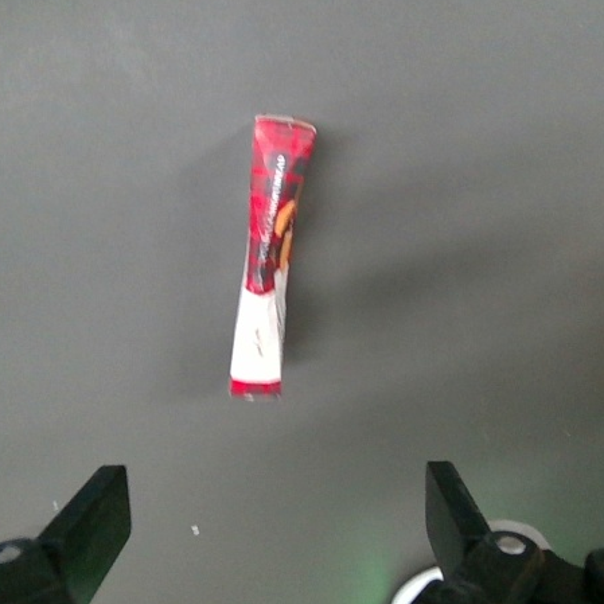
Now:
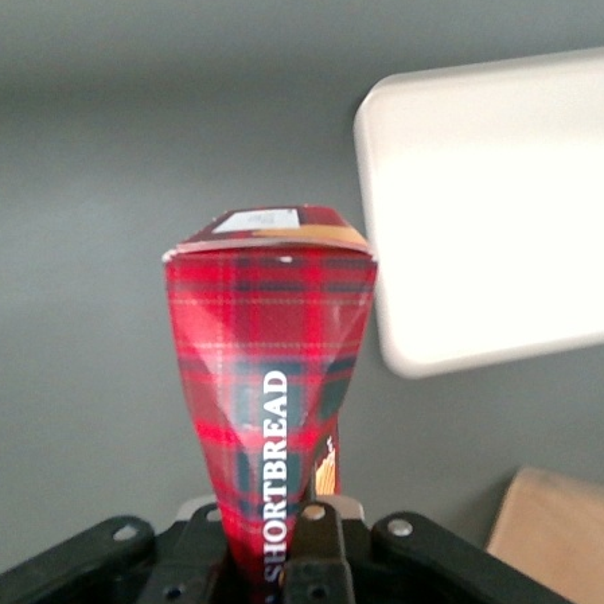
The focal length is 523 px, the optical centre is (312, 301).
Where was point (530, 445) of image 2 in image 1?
out of view
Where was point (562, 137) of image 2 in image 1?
out of view
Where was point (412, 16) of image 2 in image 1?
out of view
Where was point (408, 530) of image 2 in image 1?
on the gripper
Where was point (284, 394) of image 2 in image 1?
moved
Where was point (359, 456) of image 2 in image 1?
out of view
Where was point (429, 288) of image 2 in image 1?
out of view
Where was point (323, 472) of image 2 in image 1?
moved
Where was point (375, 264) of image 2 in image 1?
moved
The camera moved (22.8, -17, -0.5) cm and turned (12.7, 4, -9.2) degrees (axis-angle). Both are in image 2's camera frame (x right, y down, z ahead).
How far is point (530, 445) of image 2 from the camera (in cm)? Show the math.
In image 1: out of view, so can't triangulate
Depth by eye ≈ 53.5 cm
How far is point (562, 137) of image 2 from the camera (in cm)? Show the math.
In image 1: out of view, so can't triangulate
Depth by eye ≈ 48.6 cm
